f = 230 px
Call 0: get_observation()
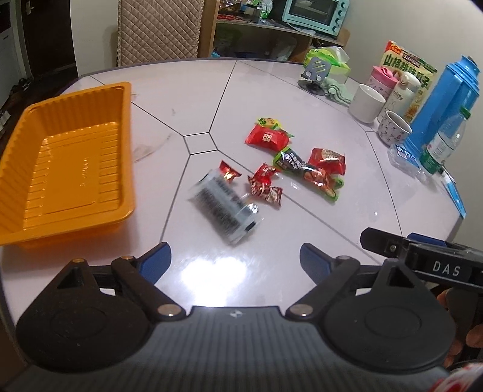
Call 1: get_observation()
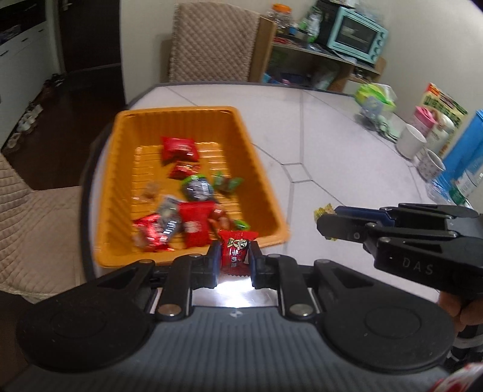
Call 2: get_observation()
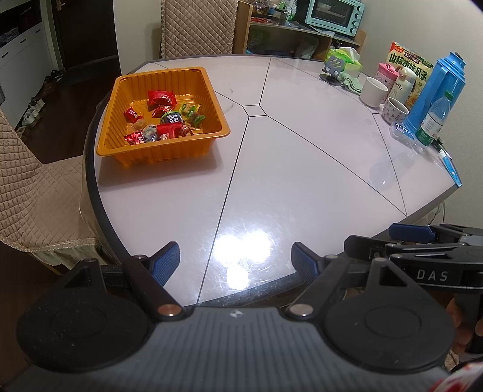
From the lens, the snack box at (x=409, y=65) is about 58.0 cm away.
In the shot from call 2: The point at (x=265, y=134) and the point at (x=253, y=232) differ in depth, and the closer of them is the point at (x=253, y=232).
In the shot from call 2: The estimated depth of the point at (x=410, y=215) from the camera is 38.6 cm.
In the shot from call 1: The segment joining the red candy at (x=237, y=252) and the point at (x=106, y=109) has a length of 203.1 cm.
